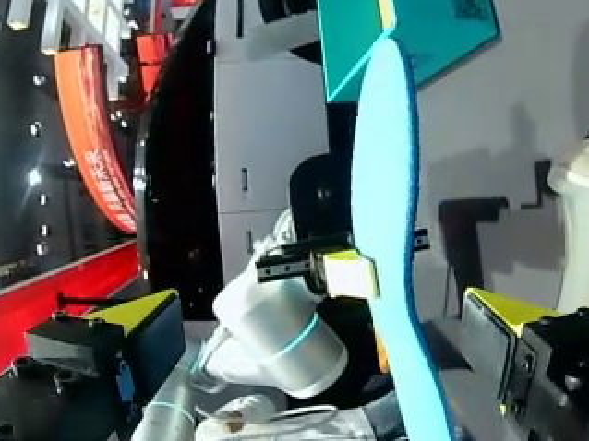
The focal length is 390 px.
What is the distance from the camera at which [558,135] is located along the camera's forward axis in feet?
1.06

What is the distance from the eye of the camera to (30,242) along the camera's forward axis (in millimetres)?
5783

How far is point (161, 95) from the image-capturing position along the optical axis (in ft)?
8.35

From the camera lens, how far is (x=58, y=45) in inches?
230.94

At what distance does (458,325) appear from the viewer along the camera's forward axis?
1.928 feet

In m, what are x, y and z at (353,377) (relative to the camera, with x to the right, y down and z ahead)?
(0.406, 1.146, 2.656)

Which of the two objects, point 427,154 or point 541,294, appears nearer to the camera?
point 541,294

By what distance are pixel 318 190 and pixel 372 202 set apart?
0.11 meters

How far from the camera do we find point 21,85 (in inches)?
210.67

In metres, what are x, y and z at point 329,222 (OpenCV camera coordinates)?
(0.028, 0.002, 0.317)

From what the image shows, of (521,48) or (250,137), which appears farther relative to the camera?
(250,137)

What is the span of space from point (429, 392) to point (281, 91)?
263.1 centimetres

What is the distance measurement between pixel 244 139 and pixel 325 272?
96.44 inches

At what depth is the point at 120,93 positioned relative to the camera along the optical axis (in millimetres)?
6455

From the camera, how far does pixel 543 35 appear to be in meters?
0.31

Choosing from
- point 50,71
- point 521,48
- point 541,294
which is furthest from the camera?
point 50,71

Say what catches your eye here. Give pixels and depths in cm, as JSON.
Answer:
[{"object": "insole", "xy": [388, 213], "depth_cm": 18.6}]

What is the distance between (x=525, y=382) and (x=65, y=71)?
7.77 meters
